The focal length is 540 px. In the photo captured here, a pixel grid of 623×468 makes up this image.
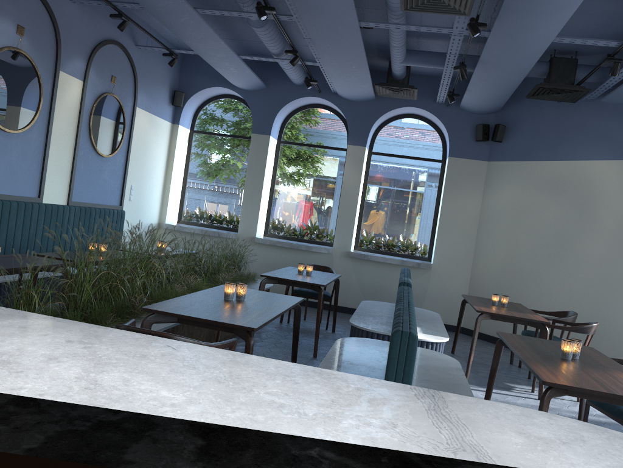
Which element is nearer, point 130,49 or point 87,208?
point 87,208

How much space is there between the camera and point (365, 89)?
796 cm

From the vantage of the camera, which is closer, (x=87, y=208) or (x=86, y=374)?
(x=86, y=374)

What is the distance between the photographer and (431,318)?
640cm

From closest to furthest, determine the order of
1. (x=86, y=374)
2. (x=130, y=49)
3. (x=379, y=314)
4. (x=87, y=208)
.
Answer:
1. (x=86, y=374)
2. (x=379, y=314)
3. (x=87, y=208)
4. (x=130, y=49)

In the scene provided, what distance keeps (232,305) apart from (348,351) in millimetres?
1027

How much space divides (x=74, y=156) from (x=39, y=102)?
34.9 inches

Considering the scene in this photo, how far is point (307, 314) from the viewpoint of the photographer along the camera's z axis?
804cm

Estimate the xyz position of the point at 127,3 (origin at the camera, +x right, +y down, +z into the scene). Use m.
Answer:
(-2.05, -2.56, 6.00)

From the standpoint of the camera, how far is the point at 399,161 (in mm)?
9021

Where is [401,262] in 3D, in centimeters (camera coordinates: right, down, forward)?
(138, 44, 823)

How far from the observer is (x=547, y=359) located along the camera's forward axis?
332cm

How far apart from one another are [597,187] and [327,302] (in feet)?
13.9

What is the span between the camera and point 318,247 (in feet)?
27.8

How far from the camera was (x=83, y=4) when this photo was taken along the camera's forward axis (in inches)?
252

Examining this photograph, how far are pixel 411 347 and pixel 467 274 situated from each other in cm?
617

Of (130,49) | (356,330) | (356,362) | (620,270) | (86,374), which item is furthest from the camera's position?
(130,49)

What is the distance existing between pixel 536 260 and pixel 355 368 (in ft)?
15.7

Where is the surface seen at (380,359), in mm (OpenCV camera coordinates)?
(511, 929, 3991)

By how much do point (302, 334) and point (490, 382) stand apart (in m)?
2.85

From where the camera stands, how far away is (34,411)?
887 millimetres

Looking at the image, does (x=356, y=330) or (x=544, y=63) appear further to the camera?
(x=544, y=63)

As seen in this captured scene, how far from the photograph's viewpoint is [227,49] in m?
7.03
